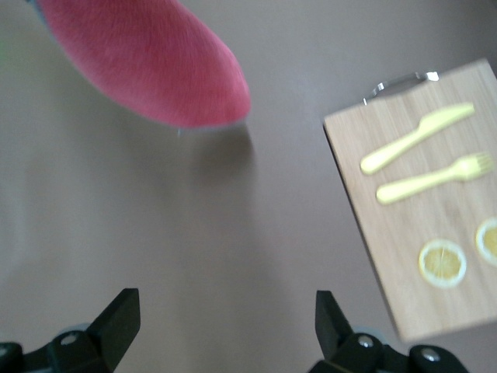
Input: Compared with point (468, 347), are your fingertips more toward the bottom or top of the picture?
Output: Top.
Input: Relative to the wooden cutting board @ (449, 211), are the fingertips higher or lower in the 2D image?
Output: Lower.
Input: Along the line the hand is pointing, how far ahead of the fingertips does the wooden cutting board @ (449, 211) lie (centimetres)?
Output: 24.2 cm.
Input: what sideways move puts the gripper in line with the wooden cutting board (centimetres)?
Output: 28.5 cm to the right.
